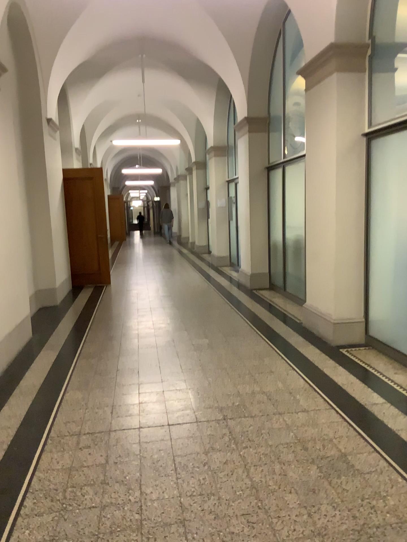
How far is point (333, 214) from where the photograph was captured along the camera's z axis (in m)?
4.72

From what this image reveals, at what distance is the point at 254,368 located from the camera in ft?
13.5

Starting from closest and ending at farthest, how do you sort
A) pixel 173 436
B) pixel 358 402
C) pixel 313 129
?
pixel 173 436, pixel 358 402, pixel 313 129

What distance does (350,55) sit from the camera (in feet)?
14.7

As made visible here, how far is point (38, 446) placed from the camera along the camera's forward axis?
288cm

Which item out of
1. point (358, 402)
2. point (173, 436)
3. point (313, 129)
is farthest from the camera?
point (313, 129)

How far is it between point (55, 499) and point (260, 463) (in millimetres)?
1135

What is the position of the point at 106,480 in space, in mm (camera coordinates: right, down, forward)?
(-545, 1171, 2500)

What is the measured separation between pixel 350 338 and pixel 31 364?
322cm

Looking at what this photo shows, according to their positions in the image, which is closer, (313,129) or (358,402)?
(358,402)

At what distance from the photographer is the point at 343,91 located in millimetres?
4531

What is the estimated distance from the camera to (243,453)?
2.72 metres

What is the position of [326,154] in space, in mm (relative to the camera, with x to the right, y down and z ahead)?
(1290, -1215, 4770)

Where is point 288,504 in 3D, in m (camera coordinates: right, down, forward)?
(0.42, 1.17, 2.25)

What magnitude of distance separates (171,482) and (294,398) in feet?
4.44

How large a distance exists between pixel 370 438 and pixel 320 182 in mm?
2916

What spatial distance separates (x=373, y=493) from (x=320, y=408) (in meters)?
0.98

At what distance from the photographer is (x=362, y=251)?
485cm

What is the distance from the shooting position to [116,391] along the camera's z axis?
3.69m

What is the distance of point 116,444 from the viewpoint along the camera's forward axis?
2875 millimetres

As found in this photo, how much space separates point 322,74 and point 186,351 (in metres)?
3.22
